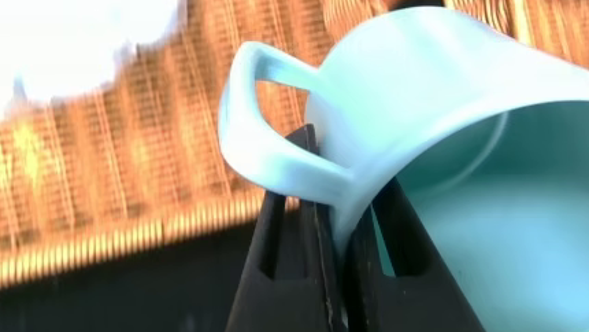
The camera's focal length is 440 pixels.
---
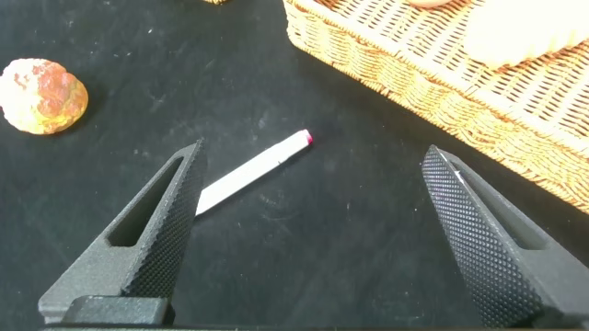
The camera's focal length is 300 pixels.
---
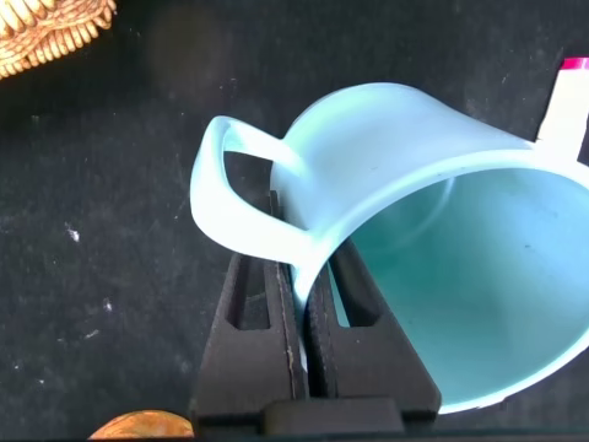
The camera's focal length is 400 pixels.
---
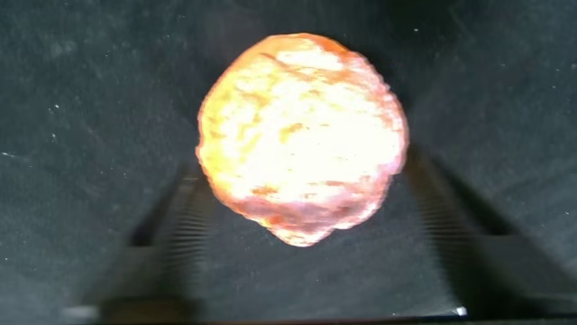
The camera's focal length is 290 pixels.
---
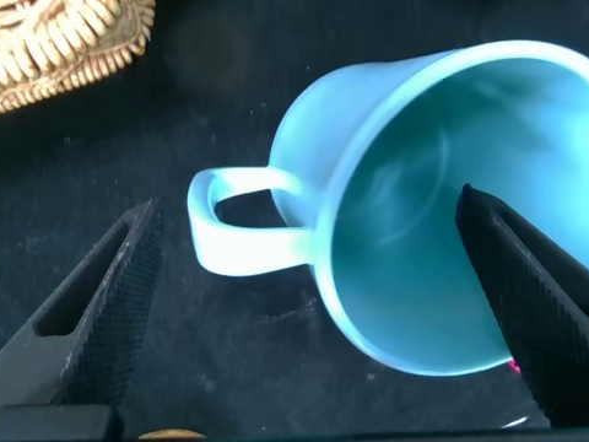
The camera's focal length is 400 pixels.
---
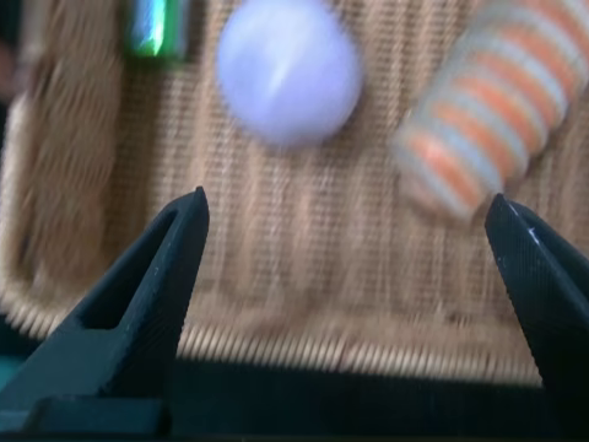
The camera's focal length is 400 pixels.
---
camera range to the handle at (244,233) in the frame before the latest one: 8.2 cm
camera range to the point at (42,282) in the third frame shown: 15.9 cm
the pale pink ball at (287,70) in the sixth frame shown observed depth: 17.4 cm
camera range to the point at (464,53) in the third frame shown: 18.2 cm
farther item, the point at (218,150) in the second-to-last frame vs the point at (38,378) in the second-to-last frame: the point at (218,150) in the second-to-last frame
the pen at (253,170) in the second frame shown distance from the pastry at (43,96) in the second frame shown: 23.0 cm
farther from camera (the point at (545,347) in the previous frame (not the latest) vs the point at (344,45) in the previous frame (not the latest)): the point at (344,45) in the previous frame (not the latest)
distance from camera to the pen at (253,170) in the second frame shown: 27.7 cm
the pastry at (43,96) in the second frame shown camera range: 29.9 cm
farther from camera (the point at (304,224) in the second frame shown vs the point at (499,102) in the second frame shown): the point at (304,224) in the second frame shown
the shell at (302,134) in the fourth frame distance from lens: 7.4 cm
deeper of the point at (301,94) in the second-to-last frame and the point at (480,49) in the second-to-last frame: the point at (301,94) in the second-to-last frame
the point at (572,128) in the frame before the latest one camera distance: 9.7 cm
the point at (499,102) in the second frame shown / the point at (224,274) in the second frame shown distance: 25.0 cm
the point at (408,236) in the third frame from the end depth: 17.8 cm
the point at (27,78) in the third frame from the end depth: 10.8 cm
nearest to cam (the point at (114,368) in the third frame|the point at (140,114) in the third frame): the point at (140,114) in the third frame
